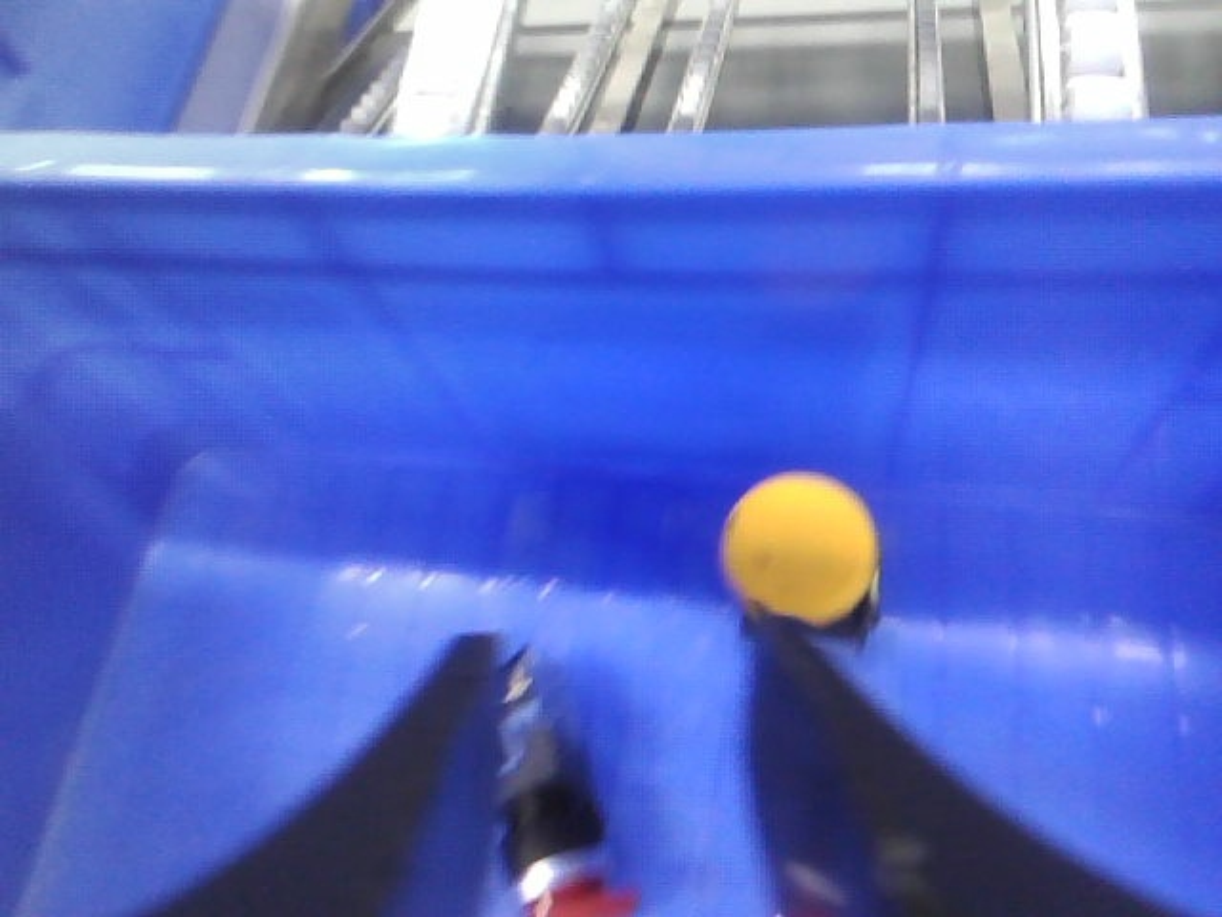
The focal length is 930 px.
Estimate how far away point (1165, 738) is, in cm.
25.8
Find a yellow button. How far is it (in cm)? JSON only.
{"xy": [799, 539], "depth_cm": 22.5}
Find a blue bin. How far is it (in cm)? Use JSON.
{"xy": [354, 402], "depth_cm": 30.2}
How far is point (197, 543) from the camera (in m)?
0.34
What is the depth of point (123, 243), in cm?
23.7
